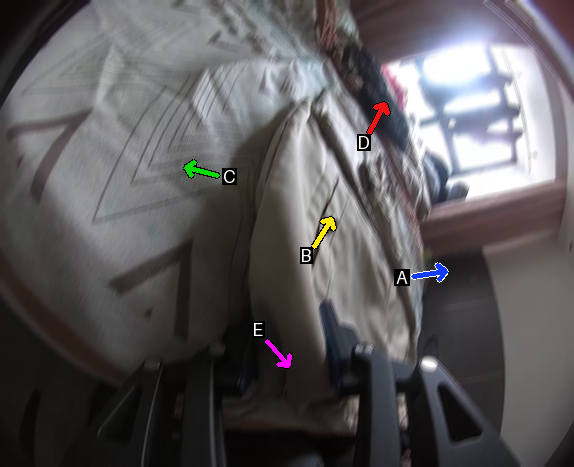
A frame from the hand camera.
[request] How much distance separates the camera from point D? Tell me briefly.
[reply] About 70.0 centimeters.
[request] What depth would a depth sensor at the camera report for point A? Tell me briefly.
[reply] It's about 183.1 centimeters away.
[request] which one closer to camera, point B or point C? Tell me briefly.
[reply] Going with point C.
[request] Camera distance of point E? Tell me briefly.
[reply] About 8.4 centimeters.
